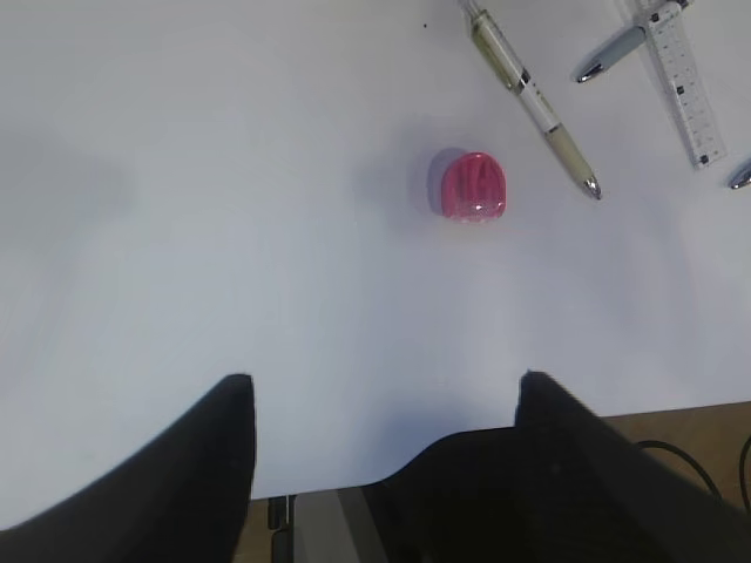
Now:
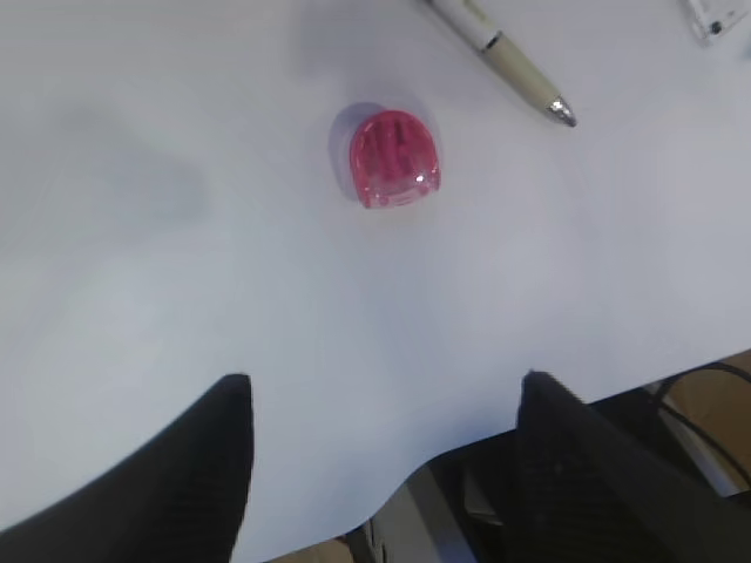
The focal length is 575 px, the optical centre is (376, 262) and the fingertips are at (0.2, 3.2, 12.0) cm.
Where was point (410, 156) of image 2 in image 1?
[487, 188]
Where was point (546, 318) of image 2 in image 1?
[557, 336]
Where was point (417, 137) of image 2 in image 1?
[495, 176]
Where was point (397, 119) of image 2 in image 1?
[484, 160]
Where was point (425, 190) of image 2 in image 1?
[491, 216]
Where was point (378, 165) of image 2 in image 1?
[462, 189]
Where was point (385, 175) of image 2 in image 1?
[466, 197]
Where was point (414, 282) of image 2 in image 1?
[466, 284]
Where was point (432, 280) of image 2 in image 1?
[479, 287]
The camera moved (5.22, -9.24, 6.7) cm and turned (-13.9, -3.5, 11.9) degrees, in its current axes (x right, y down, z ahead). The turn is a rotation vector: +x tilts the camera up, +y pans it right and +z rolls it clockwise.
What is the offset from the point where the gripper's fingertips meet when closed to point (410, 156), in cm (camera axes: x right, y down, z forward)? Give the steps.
Same point in image 1: (487, 188)
Lens distortion: small
With the camera's turn undone = (487, 188) rotated by (13.9, 3.5, -11.9) degrees = (498, 10)
Disparity in y = 10 − 156 = -146 px
Pixels from centre = 10 − 262 = -252 px
Depth = (focal length × move down − pixels from centre × move ahead) / disparity = (575 × (-9.24) − (-252) × 6.7) / (-146) = (-5313 − (-1688.4)) / (-146) = -3624.6 / (-146) = 24.8 cm
Right of the camera = (x − centre x) × depth / focal length = (410 − 376) × 24.8 / 575 = 1.5 cm
Down from the camera = (y − centre y) × depth / focal length = (156 − 262) × 24.8 / 575 = -4.6 cm
Offset = (right, down, depth) − fingertips = (1.5, -4.6, 24.8) − (0.2, 3.2, 12.0) = (1.3, -7.8, 12.8) cm
Between the fingers? no
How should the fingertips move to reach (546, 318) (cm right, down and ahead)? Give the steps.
Same point in image 1: (557, 336)
Lens distortion: small
With the camera's turn undone = (557, 336) rotated by (13.9, 3.5, -11.9) degrees = (595, 153)
Disparity in y = 153 − 318 = -165 px
Pixels from centre = 153 − 262 = -109 px
Depth = (focal length × move down − pixels from centre × move ahead) / disparity = (575 × (-9.24) − (-109) × 6.7) / (-165) = (-5313 − (-730.3)) / (-165) = -4582.7 / (-165) = 27.8 cm
Right of the camera = (x − centre x) × depth / focal length = (546 − 376) × 27.8 / 575 = 8.2 cm
Down from the camera = (y − centre y) × depth / focal length = (318 − 262) × 27.8 / 575 = 2.7 cm
Offset = (right, down, depth) − fingertips = (8.2, 2.7, 27.8) − (0.2, 3.2, 12.0) = (8.0, -0.5, 15.8) cm
Between the fingers? no
